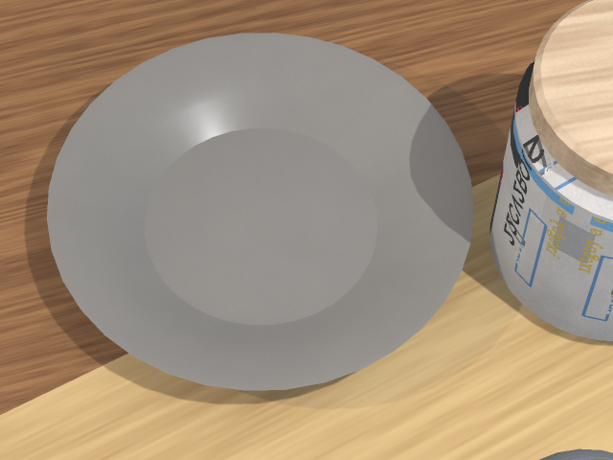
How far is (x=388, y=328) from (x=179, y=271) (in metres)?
0.08

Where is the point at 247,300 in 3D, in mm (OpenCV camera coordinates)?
(-20, 24, 561)

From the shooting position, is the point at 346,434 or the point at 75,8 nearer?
the point at 346,434

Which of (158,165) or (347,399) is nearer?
(347,399)

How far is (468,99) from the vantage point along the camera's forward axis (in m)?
0.61

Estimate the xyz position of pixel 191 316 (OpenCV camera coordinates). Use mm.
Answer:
(-39, 30, 554)

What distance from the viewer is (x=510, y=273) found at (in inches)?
21.90

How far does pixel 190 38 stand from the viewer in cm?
62.7

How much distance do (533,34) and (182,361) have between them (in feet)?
0.66

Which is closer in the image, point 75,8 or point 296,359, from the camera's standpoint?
point 296,359

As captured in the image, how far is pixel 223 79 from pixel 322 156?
47 mm

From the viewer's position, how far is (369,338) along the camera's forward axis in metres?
0.54

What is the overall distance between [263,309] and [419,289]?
0.05m

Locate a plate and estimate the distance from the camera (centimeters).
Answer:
(260, 211), 58.1 centimeters

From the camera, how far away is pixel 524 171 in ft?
1.68

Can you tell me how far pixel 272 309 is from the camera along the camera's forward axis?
559mm

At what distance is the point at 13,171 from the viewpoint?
0.59m

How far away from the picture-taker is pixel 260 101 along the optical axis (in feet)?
1.97
